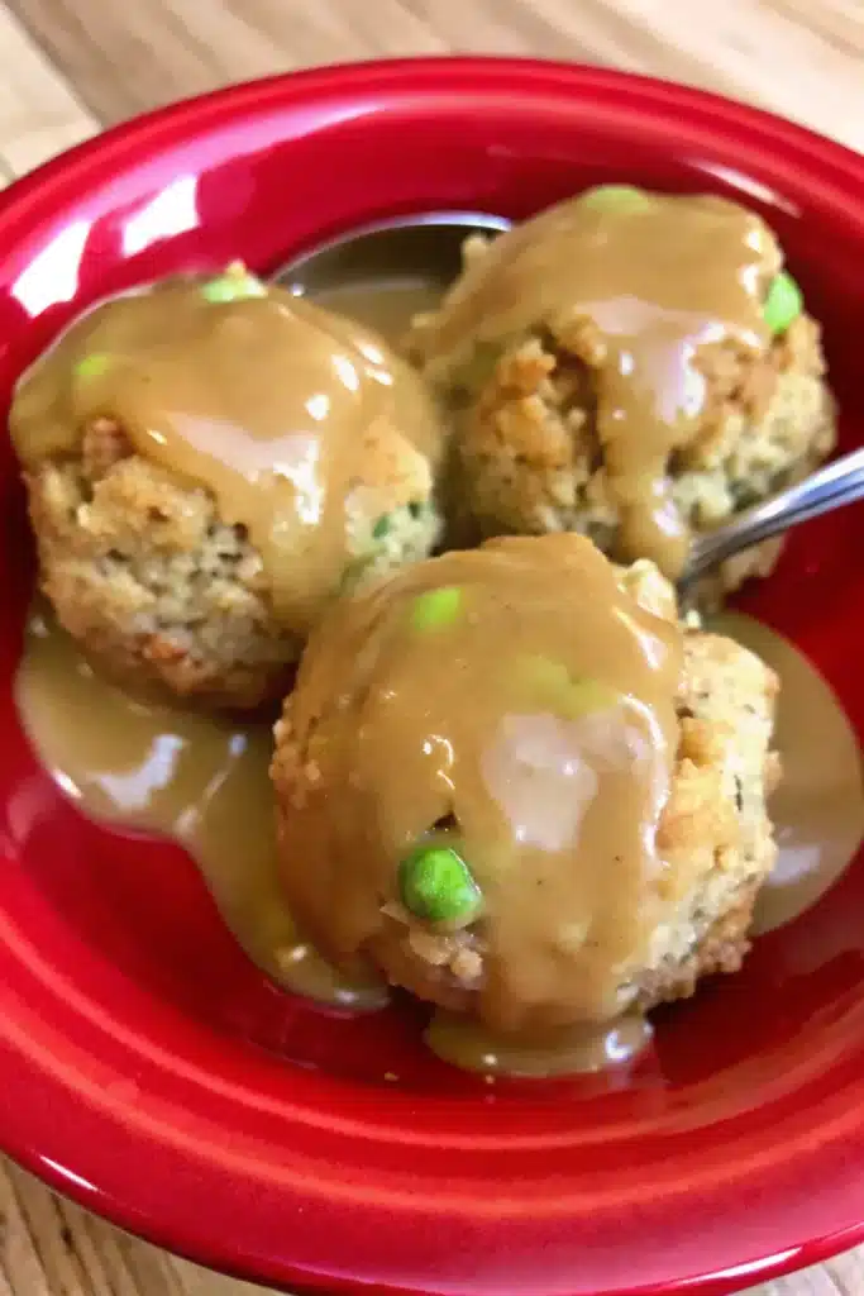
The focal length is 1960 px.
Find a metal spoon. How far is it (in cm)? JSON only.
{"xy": [390, 251], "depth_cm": 26.0}
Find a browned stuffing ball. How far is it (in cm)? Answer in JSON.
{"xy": [528, 785], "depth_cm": 18.8}
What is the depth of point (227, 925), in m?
0.22
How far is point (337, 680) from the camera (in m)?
0.20
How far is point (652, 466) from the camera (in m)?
0.22
